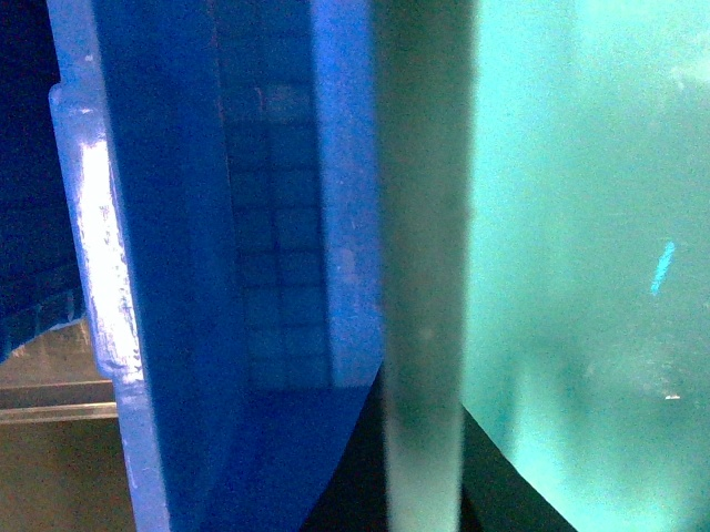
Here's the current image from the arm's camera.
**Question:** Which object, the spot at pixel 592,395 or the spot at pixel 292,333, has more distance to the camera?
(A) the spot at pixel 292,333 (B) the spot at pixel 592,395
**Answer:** (A) the spot at pixel 292,333

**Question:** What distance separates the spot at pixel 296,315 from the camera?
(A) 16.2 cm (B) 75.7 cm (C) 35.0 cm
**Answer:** (C) 35.0 cm

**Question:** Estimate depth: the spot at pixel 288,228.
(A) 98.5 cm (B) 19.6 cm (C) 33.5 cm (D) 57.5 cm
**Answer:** (C) 33.5 cm

